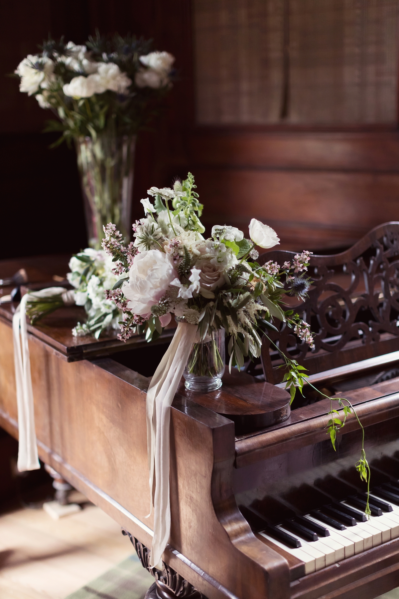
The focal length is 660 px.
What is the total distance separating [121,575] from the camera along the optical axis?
2.47 metres

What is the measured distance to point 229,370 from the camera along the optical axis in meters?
1.53

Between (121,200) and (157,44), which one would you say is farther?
(157,44)

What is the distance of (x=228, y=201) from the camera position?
12.9ft

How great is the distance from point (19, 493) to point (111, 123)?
5.80 ft

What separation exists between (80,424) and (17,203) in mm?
2666

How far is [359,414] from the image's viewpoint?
1.54 meters

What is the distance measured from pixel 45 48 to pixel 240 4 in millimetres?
1196

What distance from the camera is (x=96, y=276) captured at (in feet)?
6.64

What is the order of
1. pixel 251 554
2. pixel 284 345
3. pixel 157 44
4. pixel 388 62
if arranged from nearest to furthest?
1. pixel 251 554
2. pixel 284 345
3. pixel 388 62
4. pixel 157 44

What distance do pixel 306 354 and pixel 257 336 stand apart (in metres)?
0.38

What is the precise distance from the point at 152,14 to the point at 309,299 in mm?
2932

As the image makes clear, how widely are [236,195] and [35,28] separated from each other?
1.65 m

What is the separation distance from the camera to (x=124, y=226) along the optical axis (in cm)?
315

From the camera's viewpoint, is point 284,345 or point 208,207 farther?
point 208,207

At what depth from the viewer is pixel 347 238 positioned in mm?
3352

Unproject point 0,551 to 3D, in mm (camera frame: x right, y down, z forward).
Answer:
(-800, 1013, 2658)

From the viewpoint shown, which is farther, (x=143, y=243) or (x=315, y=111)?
(x=315, y=111)

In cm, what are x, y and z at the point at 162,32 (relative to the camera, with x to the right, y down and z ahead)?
(-22, -160, 398)

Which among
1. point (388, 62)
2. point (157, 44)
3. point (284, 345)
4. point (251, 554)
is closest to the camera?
point (251, 554)

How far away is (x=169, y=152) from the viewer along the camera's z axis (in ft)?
13.5

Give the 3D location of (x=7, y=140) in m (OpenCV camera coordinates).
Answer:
(-1.20, -1.00, 4.16)

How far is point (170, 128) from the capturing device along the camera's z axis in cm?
409
